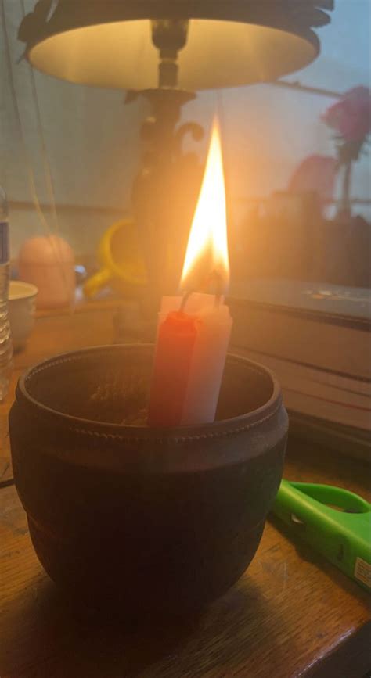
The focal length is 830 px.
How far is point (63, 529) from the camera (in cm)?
26.4
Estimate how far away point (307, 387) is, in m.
0.43
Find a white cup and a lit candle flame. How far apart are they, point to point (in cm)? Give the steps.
White cup: at (21, 311), depth ~ 56.9 cm
Lit candle flame: at (209, 226), depth ~ 31.4 cm
Difference in the image plane ~ 12.4 cm
Depth difference = 56.9 - 31.4 = 25.5 cm
Total distance = sqrt(difference in the image plane**2 + depth difference**2) = sqrt(12.4**2 + 25.5**2) = 28.4 cm
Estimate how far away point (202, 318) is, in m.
0.27
